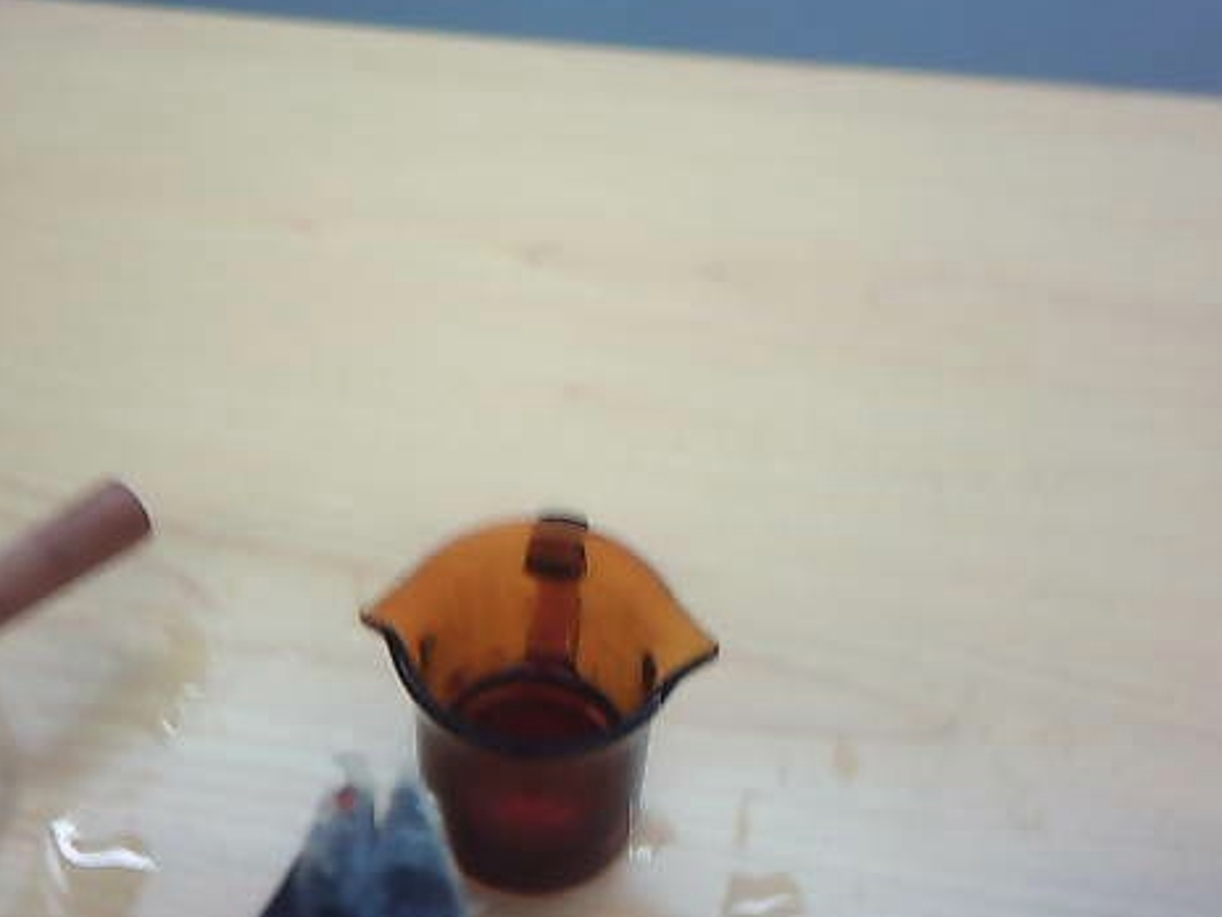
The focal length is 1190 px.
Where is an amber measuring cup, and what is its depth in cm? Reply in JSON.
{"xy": [541, 646], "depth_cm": 28.3}
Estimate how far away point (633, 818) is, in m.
0.27
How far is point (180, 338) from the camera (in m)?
0.42
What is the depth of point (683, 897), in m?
0.26
